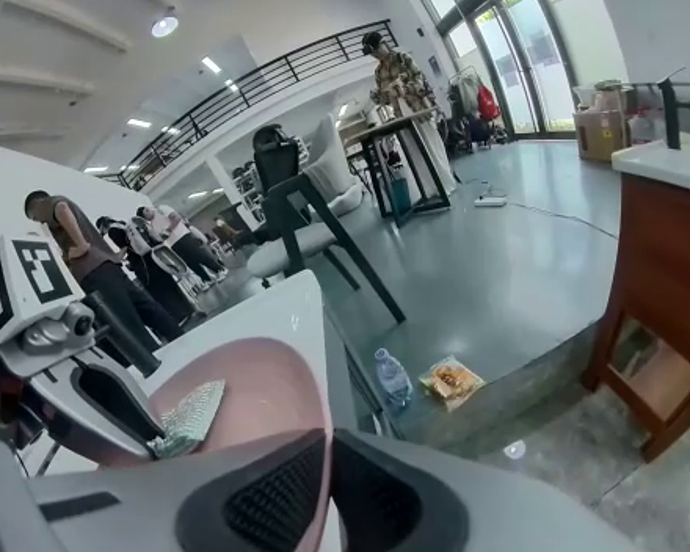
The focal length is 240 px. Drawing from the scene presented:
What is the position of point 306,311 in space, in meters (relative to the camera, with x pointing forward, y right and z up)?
(0.298, -0.049, -0.045)

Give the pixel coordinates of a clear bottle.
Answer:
[392,378]

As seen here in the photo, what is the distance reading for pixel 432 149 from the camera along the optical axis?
1738 millimetres

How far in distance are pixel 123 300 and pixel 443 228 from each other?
1.98m

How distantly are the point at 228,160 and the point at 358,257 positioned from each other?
565.5cm

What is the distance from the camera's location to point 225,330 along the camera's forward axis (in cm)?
33.9

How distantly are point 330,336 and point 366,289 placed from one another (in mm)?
982

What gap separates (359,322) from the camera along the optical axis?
3.360 feet

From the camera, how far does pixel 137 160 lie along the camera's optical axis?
4237 millimetres

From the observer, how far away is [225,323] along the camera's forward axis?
1.160ft

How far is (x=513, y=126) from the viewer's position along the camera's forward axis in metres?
3.39

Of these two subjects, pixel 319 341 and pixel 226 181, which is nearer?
pixel 319 341

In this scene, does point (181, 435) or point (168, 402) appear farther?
point (168, 402)

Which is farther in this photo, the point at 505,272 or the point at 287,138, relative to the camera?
the point at 287,138

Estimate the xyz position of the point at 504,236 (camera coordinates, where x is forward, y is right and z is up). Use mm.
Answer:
(1153, 852, 235)

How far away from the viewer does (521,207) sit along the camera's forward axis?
1355mm

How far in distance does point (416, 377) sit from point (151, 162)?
21.730 feet

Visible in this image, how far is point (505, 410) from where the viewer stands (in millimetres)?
475
